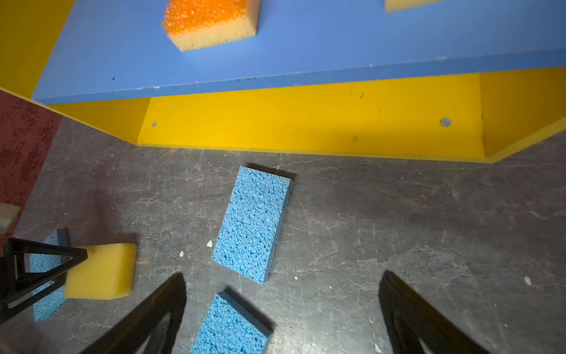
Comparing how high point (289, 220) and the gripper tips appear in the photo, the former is higher.
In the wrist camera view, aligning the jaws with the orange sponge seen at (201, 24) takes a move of 5.3 centimetres left and 11.2 centimetres up.
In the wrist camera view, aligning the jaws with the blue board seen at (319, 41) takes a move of 2.7 centimetres right and 10.0 centimetres up.
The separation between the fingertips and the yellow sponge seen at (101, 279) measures 33.4 centimetres.
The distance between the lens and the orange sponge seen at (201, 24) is 14.1 centimetres.
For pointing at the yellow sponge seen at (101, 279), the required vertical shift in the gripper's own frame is down.
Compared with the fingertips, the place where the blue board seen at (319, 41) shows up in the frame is higher.
